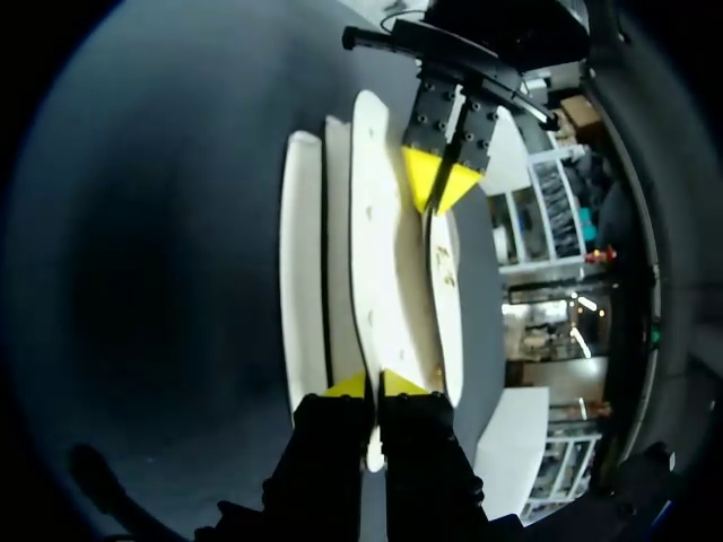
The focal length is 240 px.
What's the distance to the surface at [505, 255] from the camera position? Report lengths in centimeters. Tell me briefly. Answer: 228.7 centimeters from the camera.
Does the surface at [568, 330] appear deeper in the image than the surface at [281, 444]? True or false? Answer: True
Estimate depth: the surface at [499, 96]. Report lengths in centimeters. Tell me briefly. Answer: 9.9 centimeters from the camera.
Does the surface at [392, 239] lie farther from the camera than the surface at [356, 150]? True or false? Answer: True
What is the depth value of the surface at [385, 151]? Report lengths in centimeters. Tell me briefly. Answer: Looks like 13.4 centimeters.
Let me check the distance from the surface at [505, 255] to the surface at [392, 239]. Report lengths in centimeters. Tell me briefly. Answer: Around 258.1 centimeters, point to point.
